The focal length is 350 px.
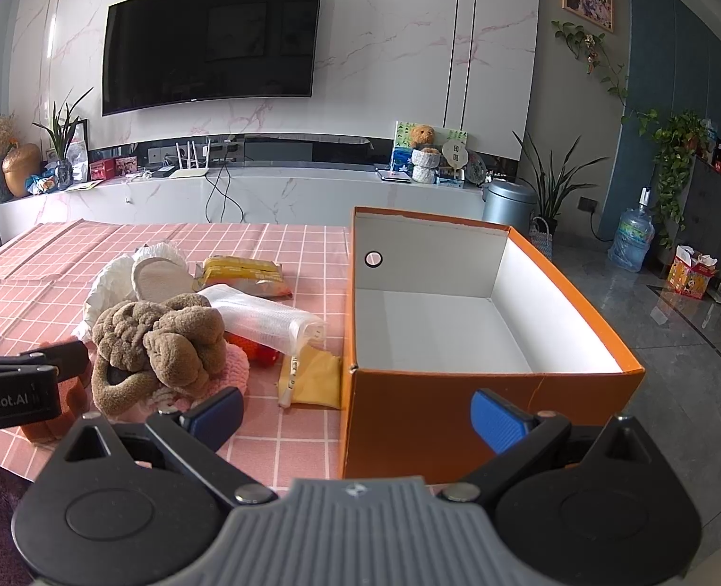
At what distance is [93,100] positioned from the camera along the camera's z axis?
4.723 feet

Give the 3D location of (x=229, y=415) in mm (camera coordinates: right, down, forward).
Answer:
(-42, 39, 104)

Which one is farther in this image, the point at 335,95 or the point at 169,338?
the point at 335,95

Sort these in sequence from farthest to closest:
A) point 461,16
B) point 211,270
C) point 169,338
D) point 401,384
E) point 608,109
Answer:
point 608,109 > point 461,16 > point 211,270 > point 169,338 > point 401,384

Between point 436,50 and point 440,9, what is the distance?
0.850ft

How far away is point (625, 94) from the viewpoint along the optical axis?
1556 mm

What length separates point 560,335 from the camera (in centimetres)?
30.8

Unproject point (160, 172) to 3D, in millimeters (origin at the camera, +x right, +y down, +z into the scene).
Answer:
(-1056, -647, 1590)

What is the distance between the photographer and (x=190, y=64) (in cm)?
137.1

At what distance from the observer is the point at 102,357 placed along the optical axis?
240 millimetres

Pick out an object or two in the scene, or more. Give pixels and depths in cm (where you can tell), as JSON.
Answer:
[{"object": "orange box", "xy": [412, 414], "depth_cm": 17.3}, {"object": "clear bubbly bag", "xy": [265, 319]}]

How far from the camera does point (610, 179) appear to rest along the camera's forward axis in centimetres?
187.3

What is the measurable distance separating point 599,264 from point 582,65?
1292 millimetres

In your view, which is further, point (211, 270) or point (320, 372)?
point (211, 270)

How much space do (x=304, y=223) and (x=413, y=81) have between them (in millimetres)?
945

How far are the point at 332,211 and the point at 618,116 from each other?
1.99m

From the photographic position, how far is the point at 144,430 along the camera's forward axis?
0.250ft

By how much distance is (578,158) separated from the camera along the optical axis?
1.81m
